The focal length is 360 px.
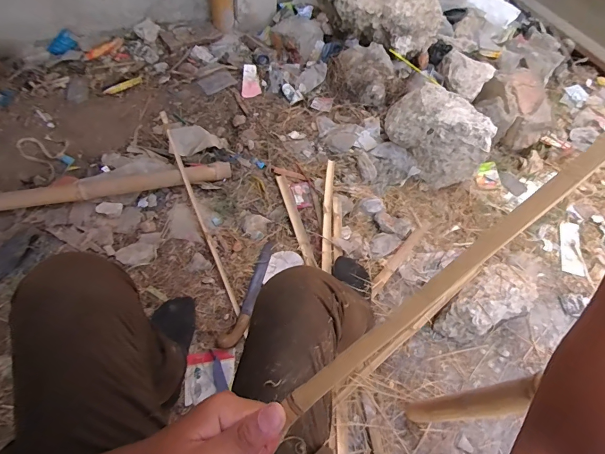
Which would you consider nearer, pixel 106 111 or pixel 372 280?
pixel 372 280

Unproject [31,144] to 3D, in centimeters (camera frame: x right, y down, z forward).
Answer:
(-78.2, -23.9, 103.4)

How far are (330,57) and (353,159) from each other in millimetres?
450

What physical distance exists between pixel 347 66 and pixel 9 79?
116.2 cm

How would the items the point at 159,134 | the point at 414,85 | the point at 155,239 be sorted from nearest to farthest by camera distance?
the point at 155,239
the point at 159,134
the point at 414,85

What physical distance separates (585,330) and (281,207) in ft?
2.88

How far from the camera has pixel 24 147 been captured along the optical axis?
102.7cm

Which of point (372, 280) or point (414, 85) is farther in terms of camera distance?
point (414, 85)

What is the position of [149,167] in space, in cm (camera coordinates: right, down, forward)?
(-45.8, -17.9, 107.5)

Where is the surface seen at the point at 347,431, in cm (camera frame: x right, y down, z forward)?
(9.8, 45.1, 79.0)

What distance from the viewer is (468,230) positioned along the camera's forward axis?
114.9 centimetres

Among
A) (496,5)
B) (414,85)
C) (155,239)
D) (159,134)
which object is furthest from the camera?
(496,5)

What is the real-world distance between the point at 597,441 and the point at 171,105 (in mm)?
1328

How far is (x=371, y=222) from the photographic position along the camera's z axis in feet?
3.62

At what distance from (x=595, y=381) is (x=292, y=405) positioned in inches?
8.11

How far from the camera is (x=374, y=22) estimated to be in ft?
4.26

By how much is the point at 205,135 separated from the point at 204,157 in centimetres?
7.1

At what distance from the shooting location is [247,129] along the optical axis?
1222mm

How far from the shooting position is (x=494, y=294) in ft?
3.10

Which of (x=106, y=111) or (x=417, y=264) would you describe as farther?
(x=106, y=111)

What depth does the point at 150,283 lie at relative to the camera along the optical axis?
36.16 inches

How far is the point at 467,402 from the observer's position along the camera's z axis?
60.7 centimetres

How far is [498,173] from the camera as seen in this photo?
125.5 centimetres
